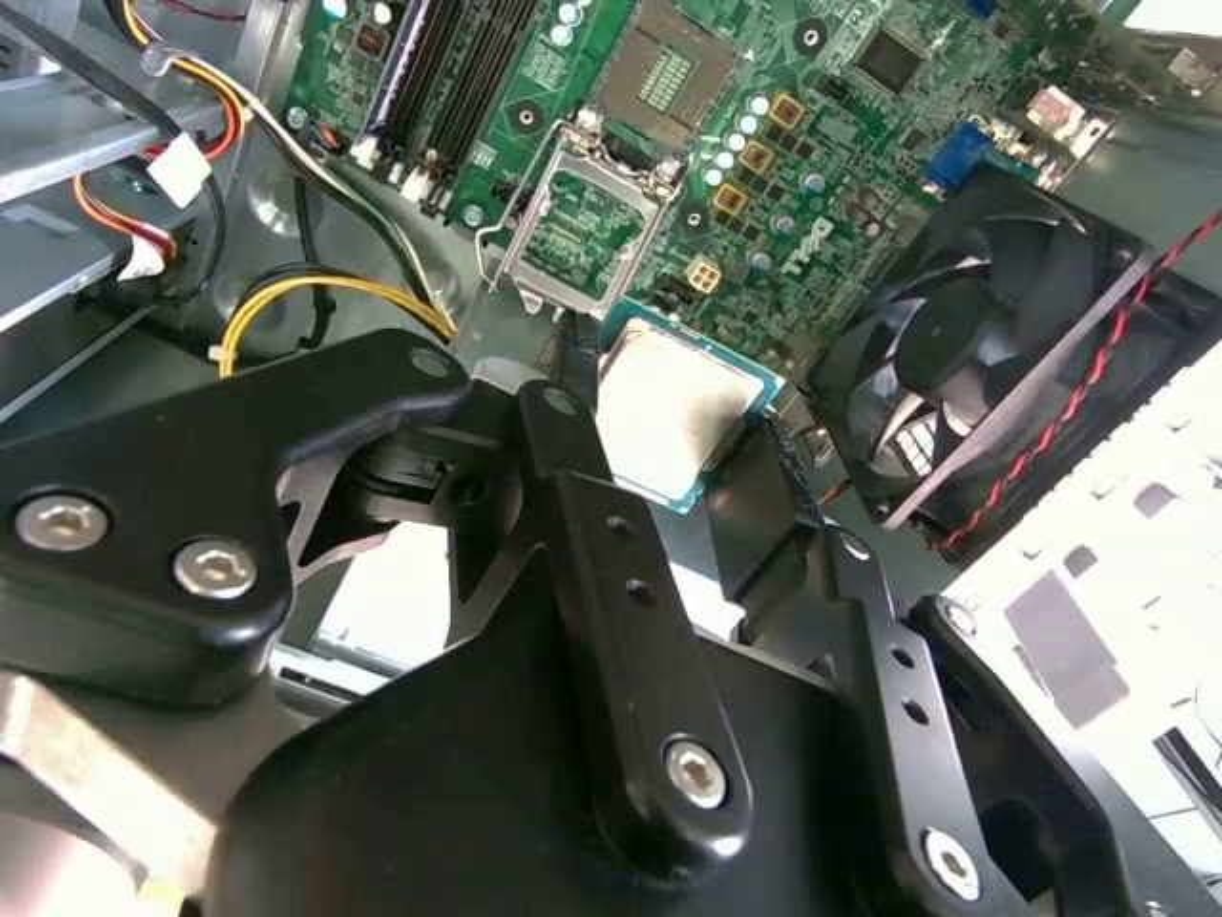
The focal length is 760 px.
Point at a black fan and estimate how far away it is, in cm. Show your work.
Location: (1007, 266)
Opposite edges: (860, 492), (1075, 209)
Span in the image = sqrt((1075 - 860)^2 + (492 - 209)^2) = 355 px
Actual span: about 9.4 cm
Distance = focal length * actual span / span in the image = 760 * 9.4 / 355 = 20.1 cm
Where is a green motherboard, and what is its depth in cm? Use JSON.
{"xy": [804, 113], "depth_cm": 27.9}
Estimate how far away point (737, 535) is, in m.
0.140
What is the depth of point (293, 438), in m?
0.083
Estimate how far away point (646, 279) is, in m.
0.315
